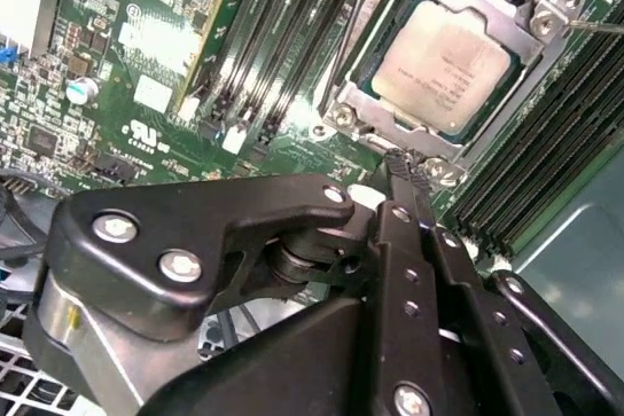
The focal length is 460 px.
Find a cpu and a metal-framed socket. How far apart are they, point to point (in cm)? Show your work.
Cpu: at (444, 63), depth: about 17.2 cm
Metal-framed socket: at (536, 23), depth: about 16.6 cm
Offset in the image plane: about 3.5 cm
Depth offset = 17.2 - 16.6 = 0.6 cm
Total distance = sqrt(offset in the image plane^2 + depth offset^2) = sqrt(3.5^2 + 0.6^2) = 3.6 cm
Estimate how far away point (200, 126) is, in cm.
17.6
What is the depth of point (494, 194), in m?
0.21
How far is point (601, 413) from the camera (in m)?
0.09
